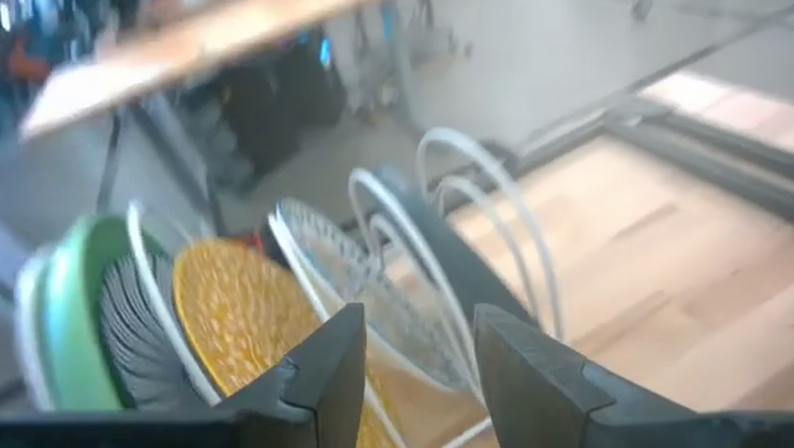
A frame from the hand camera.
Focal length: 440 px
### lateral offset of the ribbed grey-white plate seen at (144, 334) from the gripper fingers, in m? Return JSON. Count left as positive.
{"left_m": 0.139}

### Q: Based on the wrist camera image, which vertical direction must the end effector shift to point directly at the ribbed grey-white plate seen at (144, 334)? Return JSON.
{"value": "down"}

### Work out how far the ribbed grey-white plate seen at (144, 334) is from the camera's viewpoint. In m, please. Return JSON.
{"value_m": 0.233}

